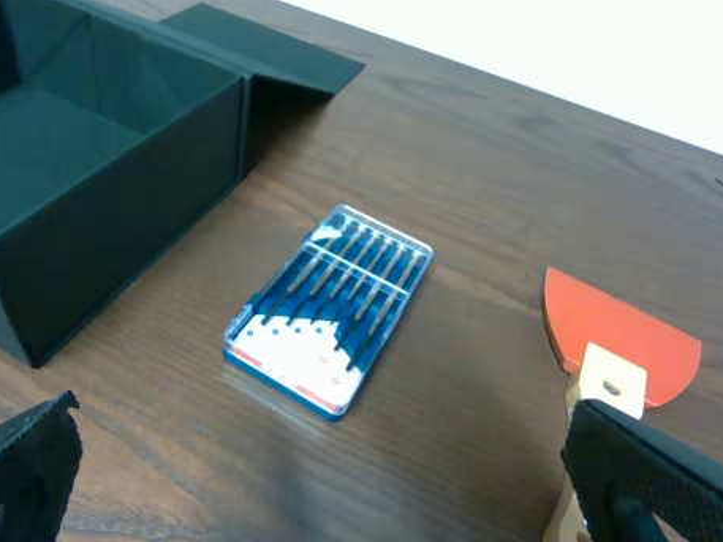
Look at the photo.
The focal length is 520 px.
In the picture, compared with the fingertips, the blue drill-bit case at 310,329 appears higher.
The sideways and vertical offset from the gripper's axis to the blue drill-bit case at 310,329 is 0.005m to the left and 0.079m down.
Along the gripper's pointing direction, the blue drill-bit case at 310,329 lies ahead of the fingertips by 0.161m.
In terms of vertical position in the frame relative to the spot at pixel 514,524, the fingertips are further up.
